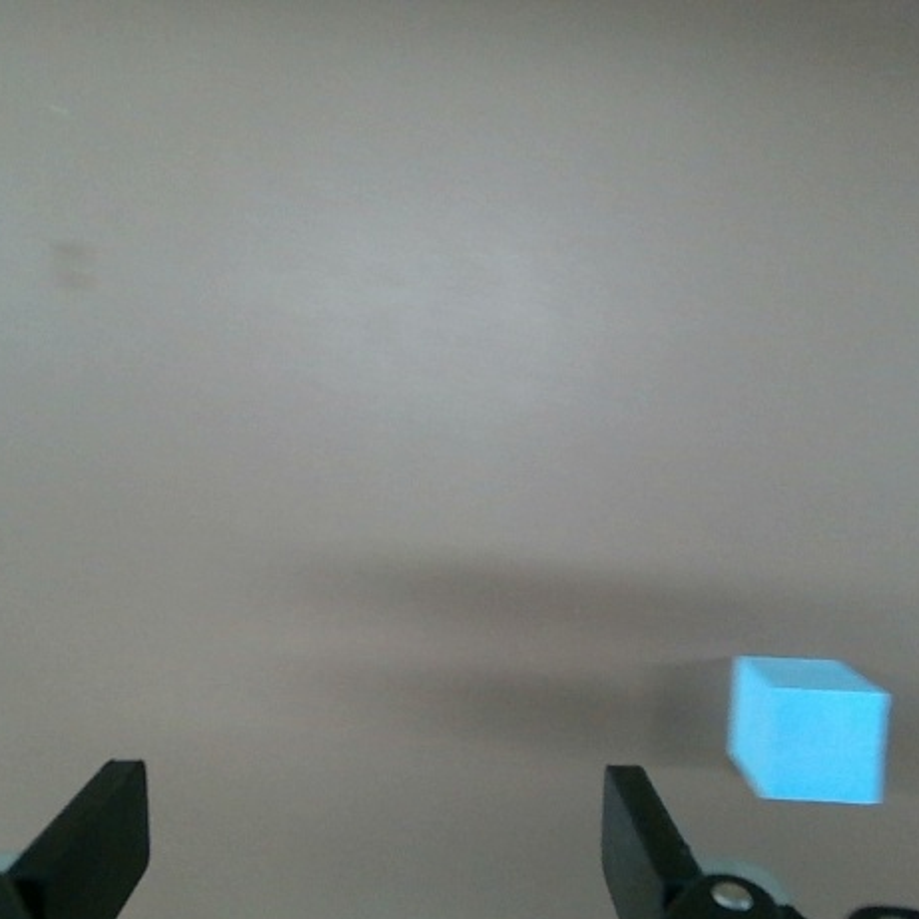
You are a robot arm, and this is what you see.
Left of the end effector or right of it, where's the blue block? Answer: Easy: right.
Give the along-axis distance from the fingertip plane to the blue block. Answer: 0.240 m more.
